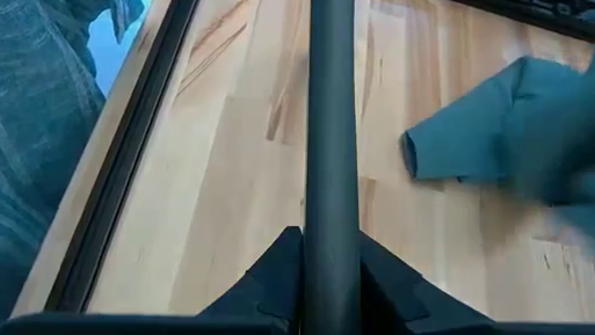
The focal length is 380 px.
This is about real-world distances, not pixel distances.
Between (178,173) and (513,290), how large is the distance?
31.2 cm

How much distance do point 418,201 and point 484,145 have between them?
8.0 centimetres

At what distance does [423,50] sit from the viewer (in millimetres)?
440

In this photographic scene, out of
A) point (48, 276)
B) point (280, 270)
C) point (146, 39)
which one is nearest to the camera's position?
point (280, 270)

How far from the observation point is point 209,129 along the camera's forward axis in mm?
336

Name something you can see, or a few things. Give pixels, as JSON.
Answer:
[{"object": "thin dark hanger", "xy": [331, 140]}]

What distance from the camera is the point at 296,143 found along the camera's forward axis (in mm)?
350

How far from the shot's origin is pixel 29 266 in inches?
9.86

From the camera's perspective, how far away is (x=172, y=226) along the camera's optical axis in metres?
0.292

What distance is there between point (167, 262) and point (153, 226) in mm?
31

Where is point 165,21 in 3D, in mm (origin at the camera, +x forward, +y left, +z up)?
(360, 128, 140)

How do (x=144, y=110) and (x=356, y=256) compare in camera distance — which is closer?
(x=356, y=256)

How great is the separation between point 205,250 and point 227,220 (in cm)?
3.0

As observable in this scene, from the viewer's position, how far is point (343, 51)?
95mm

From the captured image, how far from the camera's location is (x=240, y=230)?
0.304 meters

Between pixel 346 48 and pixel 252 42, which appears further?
pixel 252 42

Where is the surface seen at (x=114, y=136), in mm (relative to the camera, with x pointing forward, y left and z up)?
(301, 149, 25)

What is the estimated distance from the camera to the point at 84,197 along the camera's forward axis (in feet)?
0.905
